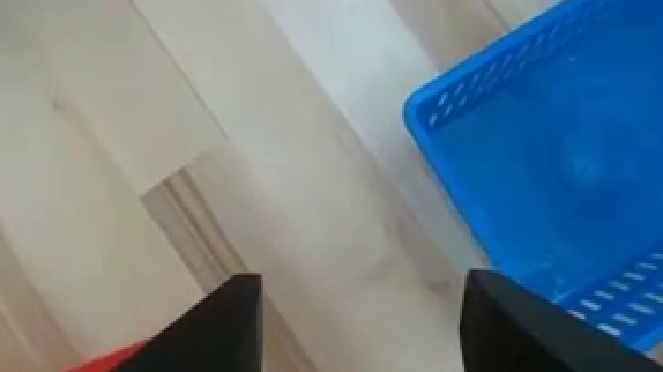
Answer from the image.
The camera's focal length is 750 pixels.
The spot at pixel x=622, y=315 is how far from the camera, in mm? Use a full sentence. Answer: The spot at pixel x=622, y=315 is at a depth of 280 millimeters.
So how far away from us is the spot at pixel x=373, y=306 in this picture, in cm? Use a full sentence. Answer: Measured from the camera, the spot at pixel x=373, y=306 is 31.0 centimeters away.
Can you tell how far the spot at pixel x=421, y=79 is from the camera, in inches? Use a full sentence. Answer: The distance between the lens and the spot at pixel x=421, y=79 is 12.5 inches.
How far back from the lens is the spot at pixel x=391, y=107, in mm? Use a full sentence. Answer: The distance from the camera to the spot at pixel x=391, y=107 is 316 millimeters.
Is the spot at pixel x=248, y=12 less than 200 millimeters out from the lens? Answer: no
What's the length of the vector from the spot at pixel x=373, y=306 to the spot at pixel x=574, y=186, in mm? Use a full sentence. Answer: The distance from the spot at pixel x=373, y=306 to the spot at pixel x=574, y=186 is 98 millimeters.
